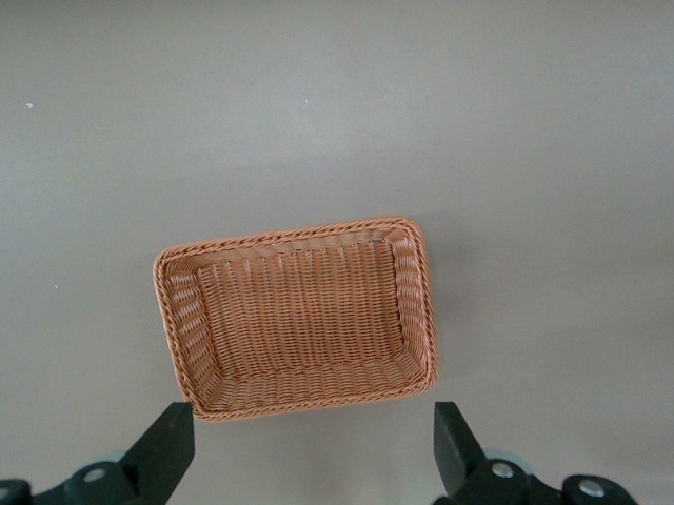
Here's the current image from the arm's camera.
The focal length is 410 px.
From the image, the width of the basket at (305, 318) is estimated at twenty-four centimetres.
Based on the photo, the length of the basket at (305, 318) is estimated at thirty-four centimetres.
